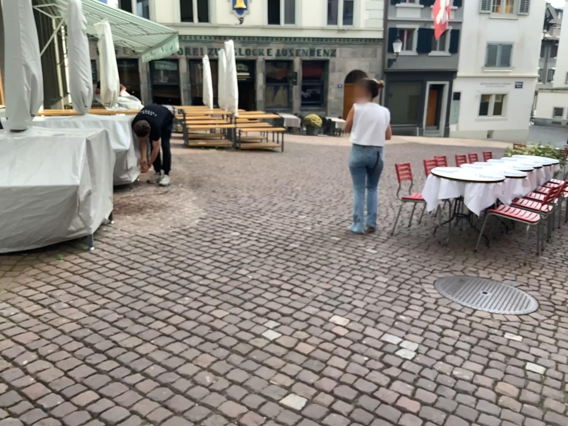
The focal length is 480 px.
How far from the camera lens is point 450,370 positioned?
8.25 ft

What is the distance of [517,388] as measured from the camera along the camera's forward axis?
2393mm

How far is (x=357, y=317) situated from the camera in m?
3.07

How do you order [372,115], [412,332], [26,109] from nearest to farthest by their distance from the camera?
[412,332], [26,109], [372,115]

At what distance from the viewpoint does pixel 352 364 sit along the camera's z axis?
2.51m

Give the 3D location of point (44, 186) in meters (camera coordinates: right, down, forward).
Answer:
(-1.73, -0.20, 3.51)

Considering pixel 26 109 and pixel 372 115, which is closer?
pixel 26 109

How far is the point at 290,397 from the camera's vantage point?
2188mm

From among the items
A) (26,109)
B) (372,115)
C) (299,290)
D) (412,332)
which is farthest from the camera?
(372,115)

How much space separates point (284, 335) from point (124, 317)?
954 mm

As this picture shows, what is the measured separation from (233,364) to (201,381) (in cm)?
22

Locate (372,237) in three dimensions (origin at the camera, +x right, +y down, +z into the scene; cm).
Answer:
(96, 25, 491)

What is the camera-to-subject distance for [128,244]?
4.14 meters

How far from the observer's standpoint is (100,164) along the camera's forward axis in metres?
4.25

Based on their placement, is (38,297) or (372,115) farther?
(372,115)

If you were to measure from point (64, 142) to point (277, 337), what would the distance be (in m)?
2.54

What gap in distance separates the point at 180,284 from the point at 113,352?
0.95m

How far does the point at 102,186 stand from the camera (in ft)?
14.1

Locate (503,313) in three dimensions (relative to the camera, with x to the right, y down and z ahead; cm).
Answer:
(155, 69, 330)

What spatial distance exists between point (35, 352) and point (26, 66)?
2508 mm

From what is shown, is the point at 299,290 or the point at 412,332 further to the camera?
the point at 299,290

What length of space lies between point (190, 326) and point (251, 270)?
101 centimetres

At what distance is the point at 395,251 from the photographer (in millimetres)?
4535
